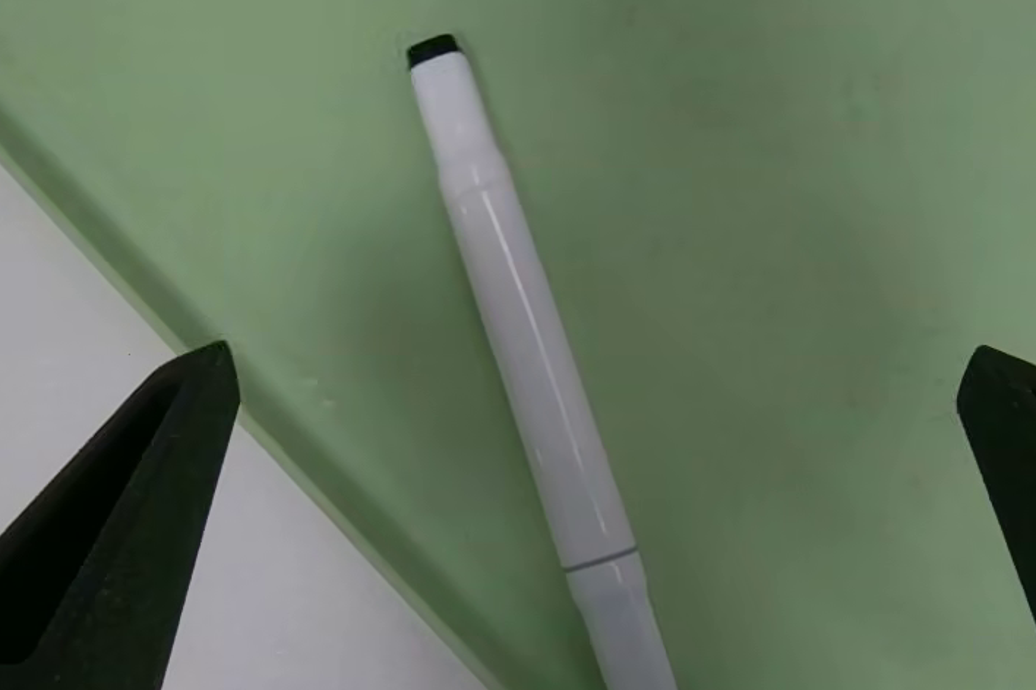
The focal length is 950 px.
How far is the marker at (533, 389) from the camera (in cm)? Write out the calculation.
True span ~ 1.6 cm
Endpoints: (507, 398), (580, 374)
Span in the image = sqrt((580 - 507)**2 + (398 - 374)**2) = 77 px
Distance = focal length * true span / span in the image = 950 * 1.6 / 77 = 19.7 cm
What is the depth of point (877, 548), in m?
0.20
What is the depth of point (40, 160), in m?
0.22
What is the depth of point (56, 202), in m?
0.22
